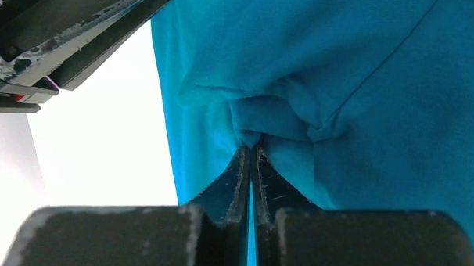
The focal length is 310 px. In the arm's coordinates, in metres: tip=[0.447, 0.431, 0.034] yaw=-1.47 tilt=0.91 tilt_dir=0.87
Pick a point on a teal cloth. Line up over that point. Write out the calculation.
Teal cloth: at (342, 45)
Where the gripper would land: (253, 152)
Error right in the picture ≈ 0.046 m
Error up in the picture ≈ 0.053 m
Picture right, in the arm's axes = (cos(yaw), sin(yaw)) = (cos(-1.47), sin(-1.47)) = (0.101, -0.995)
Picture up, in the arm's axes = (-sin(yaw), cos(yaw)) = (0.995, 0.101)
Move = error right × picture right + error up × picture up = 0.046 × (0.101, -0.995) + 0.053 × (0.995, 0.101) = (0.057, -0.040) m
Goal = tip + move = (0.447, 0.431) + (0.057, -0.040) = (0.504, 0.391) m
Distance to move = √(0.057² + (-0.040)²) = 0.070 m
Lined up to begin with (within 0.02 m)? 0.070 ≥ 0.02, so no
